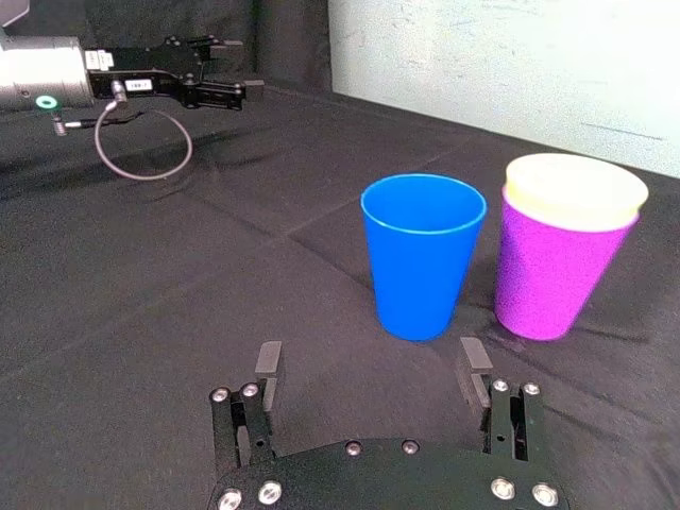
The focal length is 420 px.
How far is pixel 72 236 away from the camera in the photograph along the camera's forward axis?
0.354 metres

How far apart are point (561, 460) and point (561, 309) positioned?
77 mm

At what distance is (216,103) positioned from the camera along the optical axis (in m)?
0.392

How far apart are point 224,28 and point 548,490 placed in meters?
0.929

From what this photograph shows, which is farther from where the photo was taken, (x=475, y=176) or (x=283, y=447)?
(x=475, y=176)

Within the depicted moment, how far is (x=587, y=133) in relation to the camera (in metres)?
0.687

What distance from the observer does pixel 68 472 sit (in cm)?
18.9

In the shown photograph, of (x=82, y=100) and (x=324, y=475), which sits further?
(x=82, y=100)

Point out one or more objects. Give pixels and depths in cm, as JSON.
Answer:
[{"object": "purple cup", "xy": [558, 271], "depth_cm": 20.6}, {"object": "blue cup", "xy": [422, 256], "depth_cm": 20.0}]

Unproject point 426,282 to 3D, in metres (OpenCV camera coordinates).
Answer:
(0.042, 0.010, 0.212)

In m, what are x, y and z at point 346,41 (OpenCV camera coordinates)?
(0.006, -0.526, 0.996)

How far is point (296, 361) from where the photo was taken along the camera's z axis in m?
0.237

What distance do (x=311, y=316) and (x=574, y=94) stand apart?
64.8 centimetres

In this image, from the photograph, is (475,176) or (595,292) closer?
(595,292)

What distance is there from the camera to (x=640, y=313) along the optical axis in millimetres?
260

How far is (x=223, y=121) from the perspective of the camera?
23.47 inches

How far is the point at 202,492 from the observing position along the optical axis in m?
0.179

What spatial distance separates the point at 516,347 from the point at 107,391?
0.228m
